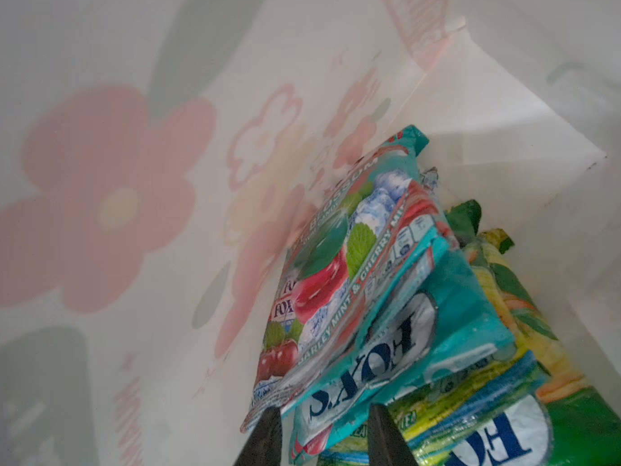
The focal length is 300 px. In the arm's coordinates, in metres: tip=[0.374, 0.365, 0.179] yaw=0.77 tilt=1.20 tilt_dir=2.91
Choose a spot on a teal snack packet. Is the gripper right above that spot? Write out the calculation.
Teal snack packet: pixel (397, 346)
Going straight down, the gripper lands at: (423, 416)
Gap right in the picture ≈ 0.002 m
Gap up in the picture ≈ 0.024 m
Picture right, in the arm's axes = (cos(yaw), sin(yaw)) = (cos(0.77), sin(0.77)) = (0.718, 0.696)
Picture up, in the arm's axes = (-sin(yaw), cos(yaw)) = (-0.696, 0.718)
Move = gap right × picture right + gap up × picture up = 0.002 × (0.718, 0.696) + 0.024 × (-0.696, 0.718) = (-0.015, 0.019) m
Target = tip + move = (0.374, 0.365) + (-0.015, 0.019) = (0.359, 0.384) m
Length of the move = √((-0.015)² + 0.019²) = 0.024 m
Lined up (within 0.02 m)? 0.024 ≥ 0.02, so no
